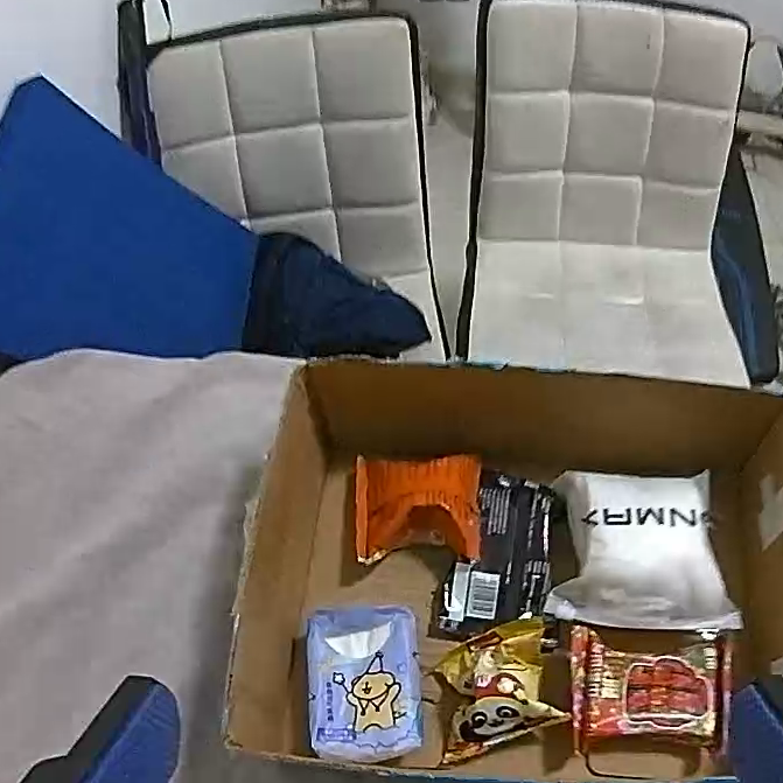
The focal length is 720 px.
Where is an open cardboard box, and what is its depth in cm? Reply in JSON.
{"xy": [263, 572], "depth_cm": 40.9}
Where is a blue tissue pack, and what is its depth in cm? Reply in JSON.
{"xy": [361, 693], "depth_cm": 42.5}
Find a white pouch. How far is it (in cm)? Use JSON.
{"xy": [645, 540], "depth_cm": 43.9}
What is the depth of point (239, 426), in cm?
54.8
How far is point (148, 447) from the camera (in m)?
0.531
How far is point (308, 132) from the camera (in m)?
0.880
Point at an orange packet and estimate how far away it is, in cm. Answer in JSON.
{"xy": [414, 504], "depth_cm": 46.4}
